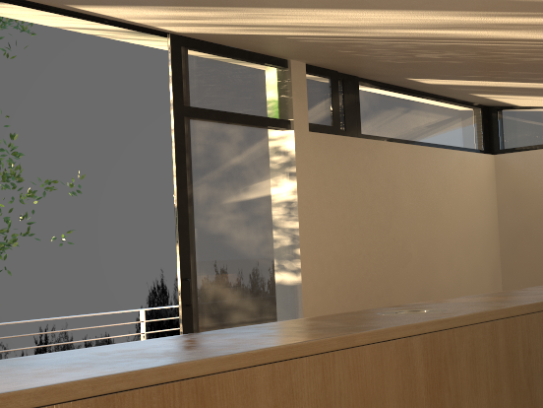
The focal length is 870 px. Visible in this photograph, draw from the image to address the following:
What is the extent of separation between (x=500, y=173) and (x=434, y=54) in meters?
3.24

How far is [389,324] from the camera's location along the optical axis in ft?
4.75

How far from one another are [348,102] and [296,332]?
541cm

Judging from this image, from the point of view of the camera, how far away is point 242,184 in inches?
224

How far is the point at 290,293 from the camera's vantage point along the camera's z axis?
5967mm

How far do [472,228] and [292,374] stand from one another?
22.6 ft

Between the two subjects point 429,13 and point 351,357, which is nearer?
point 351,357

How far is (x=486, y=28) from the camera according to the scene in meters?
4.25

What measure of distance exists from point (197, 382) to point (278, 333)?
0.33 meters

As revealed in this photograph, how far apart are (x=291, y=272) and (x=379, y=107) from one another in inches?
70.7

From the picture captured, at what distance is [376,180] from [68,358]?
18.7 ft

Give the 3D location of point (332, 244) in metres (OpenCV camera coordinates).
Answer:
(0.45, 0.30, 6.31)

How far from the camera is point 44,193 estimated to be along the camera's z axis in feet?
27.0

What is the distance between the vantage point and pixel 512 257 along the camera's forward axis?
8147mm

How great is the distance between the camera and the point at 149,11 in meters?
4.60

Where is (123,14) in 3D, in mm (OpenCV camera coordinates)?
(-796, -1024, 4768)

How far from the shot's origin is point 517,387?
171 centimetres

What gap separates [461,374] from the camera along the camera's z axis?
155cm

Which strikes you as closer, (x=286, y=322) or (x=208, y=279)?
(x=286, y=322)

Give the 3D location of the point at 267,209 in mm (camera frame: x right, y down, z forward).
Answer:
(-28, 37, 5852)

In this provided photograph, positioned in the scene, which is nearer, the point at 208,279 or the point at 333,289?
the point at 208,279

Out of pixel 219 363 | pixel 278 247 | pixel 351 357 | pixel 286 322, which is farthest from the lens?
pixel 278 247

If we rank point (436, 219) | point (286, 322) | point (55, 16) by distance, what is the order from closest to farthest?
point (286, 322) < point (55, 16) < point (436, 219)
